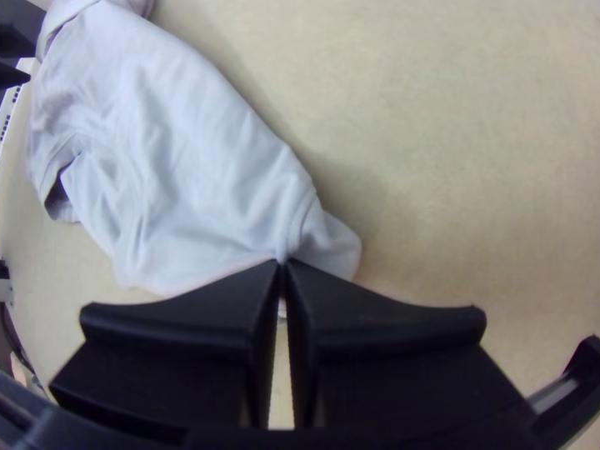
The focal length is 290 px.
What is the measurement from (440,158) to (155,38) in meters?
0.191

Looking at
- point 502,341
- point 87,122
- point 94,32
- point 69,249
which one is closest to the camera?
point 502,341

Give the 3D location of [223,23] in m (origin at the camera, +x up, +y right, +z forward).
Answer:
(0.152, -0.057, 0.173)

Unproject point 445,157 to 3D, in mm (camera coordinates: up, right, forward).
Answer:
(31, 72, 126)

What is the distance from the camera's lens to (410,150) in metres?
0.132

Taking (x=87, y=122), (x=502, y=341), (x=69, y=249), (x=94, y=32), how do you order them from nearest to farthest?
(x=502, y=341) < (x=94, y=32) < (x=87, y=122) < (x=69, y=249)

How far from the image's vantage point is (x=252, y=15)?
16.5 centimetres

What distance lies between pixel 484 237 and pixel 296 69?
140 millimetres

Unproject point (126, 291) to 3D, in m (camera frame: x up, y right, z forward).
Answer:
(-0.055, -0.131, 0.186)

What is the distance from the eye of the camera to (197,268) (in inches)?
5.16

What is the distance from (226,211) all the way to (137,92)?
110 mm

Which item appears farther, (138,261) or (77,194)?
(77,194)

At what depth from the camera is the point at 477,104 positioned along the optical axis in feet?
0.392

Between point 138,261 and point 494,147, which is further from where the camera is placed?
point 138,261

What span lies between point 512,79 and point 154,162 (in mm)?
214

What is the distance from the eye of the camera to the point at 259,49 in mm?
161

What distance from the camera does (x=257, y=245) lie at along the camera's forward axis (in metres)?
0.123

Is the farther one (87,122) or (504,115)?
(87,122)

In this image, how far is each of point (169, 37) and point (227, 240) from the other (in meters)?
0.138

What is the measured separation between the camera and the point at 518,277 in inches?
4.38

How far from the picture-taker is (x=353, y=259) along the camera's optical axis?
0.400 ft

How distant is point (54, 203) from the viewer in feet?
0.716

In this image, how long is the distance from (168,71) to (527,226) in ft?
0.725
